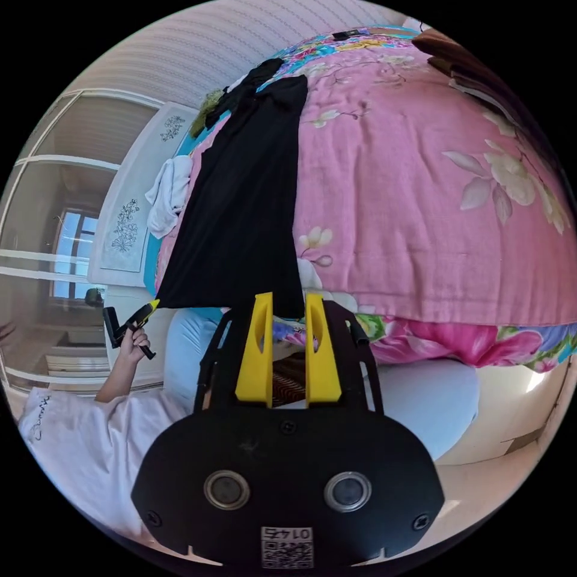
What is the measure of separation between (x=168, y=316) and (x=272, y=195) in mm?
1522

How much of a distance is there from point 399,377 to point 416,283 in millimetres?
123

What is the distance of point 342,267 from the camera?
0.178 meters

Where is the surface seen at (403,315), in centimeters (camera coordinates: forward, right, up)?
(14.7, 11.5, -2.2)

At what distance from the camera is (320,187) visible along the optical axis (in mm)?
193

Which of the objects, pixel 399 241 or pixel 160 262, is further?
pixel 160 262

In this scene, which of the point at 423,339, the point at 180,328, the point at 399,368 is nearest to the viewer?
the point at 423,339

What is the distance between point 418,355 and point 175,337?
602mm

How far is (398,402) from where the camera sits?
143 millimetres

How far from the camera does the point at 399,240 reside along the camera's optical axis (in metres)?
0.136

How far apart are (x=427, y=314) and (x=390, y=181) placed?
145 mm

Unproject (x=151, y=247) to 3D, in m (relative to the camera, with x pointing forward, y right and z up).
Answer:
(0.853, -0.902, 0.302)

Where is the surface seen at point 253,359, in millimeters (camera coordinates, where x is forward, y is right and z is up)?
(72, -17, -30)

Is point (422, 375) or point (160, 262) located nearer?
point (422, 375)

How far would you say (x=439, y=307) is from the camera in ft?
0.389

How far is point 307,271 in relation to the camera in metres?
0.204

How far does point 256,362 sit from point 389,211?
0.177 meters

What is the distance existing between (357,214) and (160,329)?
1.679 meters

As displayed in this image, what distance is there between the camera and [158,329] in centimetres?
121.1

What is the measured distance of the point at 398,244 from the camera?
0.137 meters

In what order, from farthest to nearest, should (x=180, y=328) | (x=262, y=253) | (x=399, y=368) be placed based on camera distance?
(x=180, y=328)
(x=262, y=253)
(x=399, y=368)

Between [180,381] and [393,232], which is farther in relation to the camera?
[180,381]

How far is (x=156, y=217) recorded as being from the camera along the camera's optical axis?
56.9cm
